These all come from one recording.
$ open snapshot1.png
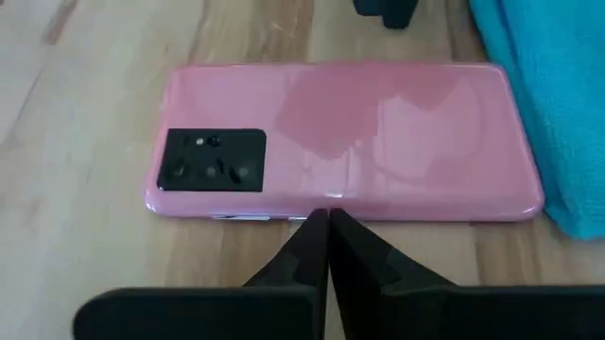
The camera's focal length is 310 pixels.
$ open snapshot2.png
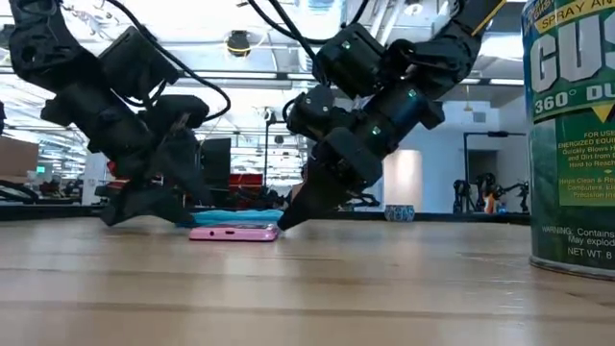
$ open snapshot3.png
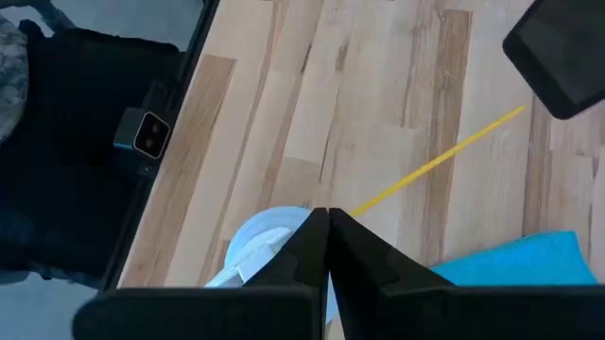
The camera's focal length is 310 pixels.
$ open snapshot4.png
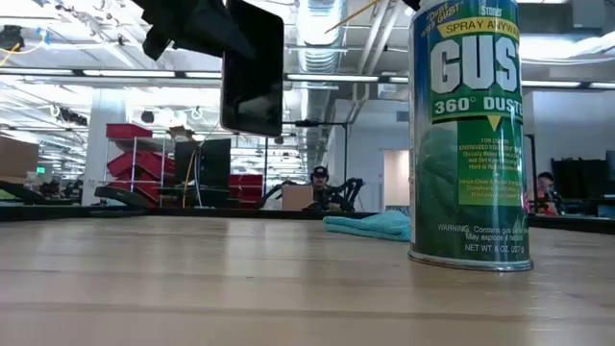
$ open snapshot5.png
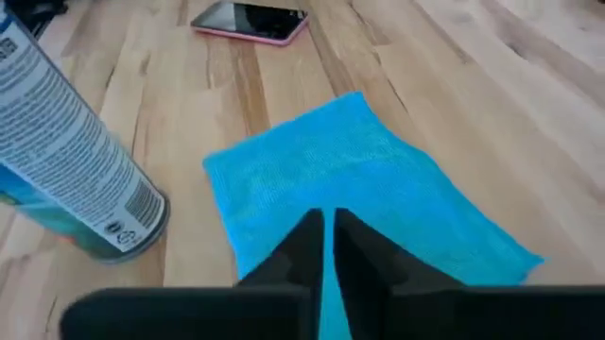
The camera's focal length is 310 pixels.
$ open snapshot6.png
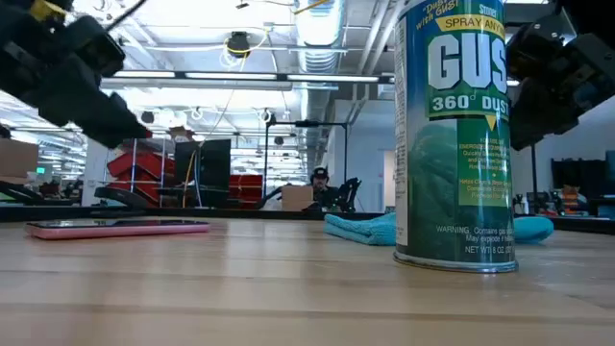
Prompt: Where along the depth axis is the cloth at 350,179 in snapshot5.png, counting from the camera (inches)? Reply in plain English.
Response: Depth: 9.2 inches.

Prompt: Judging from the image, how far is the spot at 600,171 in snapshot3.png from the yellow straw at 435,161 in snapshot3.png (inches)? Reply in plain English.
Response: Close to 6.0 inches.

